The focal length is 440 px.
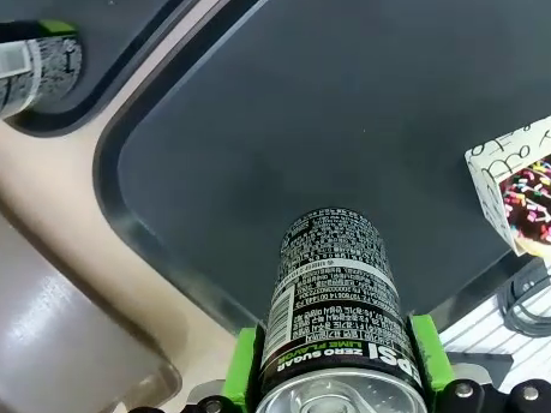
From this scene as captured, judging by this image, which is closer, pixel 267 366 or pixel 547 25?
pixel 267 366

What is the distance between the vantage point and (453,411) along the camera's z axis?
89 millimetres

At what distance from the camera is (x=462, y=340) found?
50.4cm

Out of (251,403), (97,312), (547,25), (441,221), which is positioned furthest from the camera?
(97,312)

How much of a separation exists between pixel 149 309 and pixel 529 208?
27.1cm

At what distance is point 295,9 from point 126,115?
121mm

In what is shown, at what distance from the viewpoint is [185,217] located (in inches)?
11.26

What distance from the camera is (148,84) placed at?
0.820ft

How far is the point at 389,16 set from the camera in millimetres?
228

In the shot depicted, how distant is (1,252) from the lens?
0.31 meters

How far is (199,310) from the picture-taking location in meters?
0.32

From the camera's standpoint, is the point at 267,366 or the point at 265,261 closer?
the point at 267,366

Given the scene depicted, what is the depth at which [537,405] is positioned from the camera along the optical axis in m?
0.09

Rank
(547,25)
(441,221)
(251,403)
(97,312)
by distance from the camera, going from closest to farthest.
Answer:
1. (251,403)
2. (547,25)
3. (441,221)
4. (97,312)

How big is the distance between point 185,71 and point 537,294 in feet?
1.55

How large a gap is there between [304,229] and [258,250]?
110 millimetres

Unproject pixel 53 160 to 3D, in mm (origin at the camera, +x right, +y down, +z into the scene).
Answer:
(-155, -33, 277)

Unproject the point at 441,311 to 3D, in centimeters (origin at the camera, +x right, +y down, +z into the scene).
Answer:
(12.4, 7.9, 30.5)

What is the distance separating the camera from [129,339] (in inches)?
12.95

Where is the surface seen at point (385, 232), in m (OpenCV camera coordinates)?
(0.073, 0.017, 0.283)

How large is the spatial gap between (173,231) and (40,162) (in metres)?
0.11

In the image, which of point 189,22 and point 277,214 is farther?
point 277,214

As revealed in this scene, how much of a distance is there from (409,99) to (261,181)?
0.344 ft
